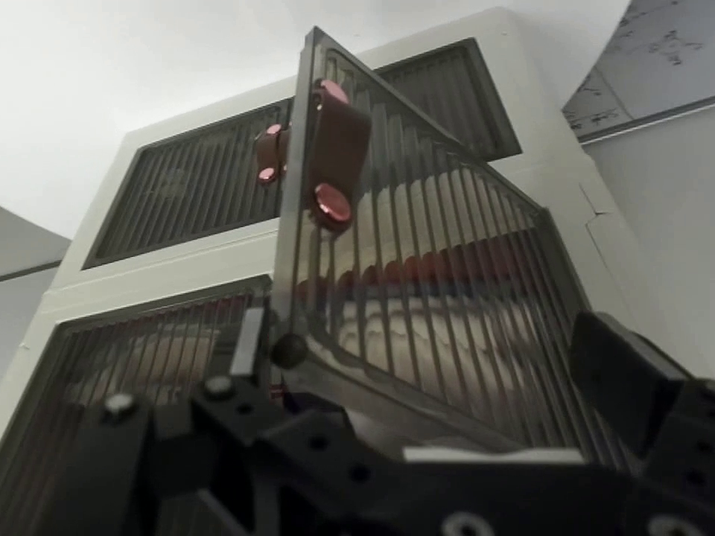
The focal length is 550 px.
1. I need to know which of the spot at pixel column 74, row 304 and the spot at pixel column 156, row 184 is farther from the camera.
The spot at pixel column 156, row 184
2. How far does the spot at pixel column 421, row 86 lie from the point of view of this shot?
Around 53.6 cm
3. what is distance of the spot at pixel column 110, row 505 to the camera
Around 8.1 cm
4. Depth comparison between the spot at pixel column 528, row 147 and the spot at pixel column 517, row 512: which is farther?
The spot at pixel column 528, row 147
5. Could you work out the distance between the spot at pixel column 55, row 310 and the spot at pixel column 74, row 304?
Around 2.3 cm
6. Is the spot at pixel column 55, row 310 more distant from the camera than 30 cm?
Yes
